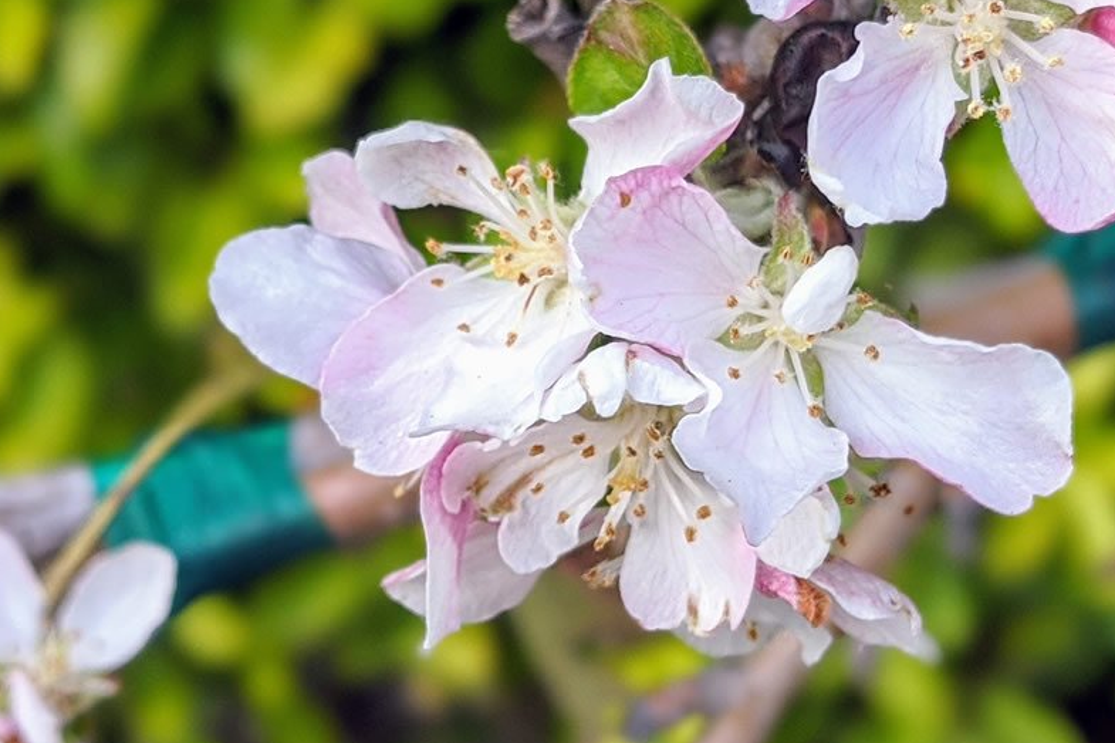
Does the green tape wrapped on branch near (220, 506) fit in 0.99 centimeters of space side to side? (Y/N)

N.

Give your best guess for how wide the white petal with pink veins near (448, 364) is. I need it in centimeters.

1.3 centimeters.

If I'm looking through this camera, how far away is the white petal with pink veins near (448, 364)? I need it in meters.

0.189 meters.

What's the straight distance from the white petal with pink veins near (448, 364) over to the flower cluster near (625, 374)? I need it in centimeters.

1.9 centimeters.

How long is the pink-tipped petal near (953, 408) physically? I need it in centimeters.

2.1 centimeters.

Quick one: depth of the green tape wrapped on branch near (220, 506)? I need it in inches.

10.6 inches.

